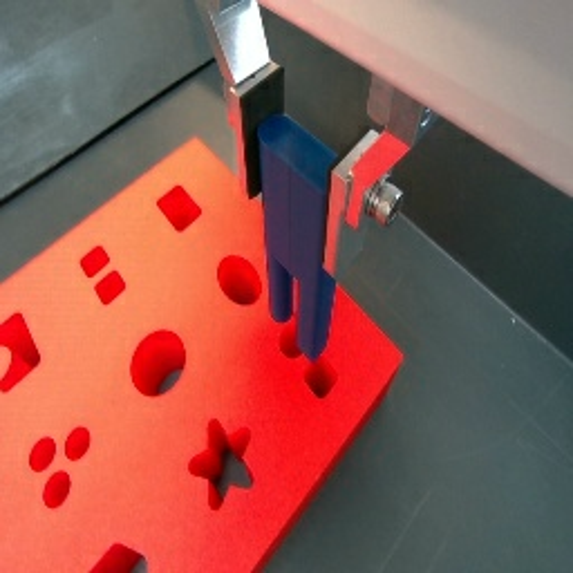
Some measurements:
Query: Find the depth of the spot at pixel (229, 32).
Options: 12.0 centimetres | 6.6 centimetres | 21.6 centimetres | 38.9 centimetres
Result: 12.0 centimetres
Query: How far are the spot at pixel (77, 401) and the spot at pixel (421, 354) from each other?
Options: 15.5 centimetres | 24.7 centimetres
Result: 24.7 centimetres
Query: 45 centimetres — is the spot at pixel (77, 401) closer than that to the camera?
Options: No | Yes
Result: Yes
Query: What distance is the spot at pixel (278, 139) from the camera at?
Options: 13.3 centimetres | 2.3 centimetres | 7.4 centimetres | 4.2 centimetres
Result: 13.3 centimetres
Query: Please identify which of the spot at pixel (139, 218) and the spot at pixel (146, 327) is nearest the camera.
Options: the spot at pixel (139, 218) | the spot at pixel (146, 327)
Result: the spot at pixel (146, 327)
